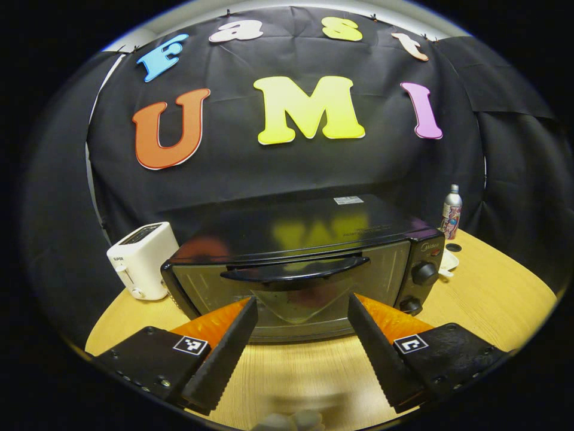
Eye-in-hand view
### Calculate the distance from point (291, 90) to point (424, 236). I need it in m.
0.580 m

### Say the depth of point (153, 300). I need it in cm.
32.0 cm

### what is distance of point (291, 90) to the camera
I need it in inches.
18.8 in

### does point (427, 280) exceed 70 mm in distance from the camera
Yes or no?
yes

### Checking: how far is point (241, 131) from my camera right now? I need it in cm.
49.3 cm

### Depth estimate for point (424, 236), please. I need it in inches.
6.0 in

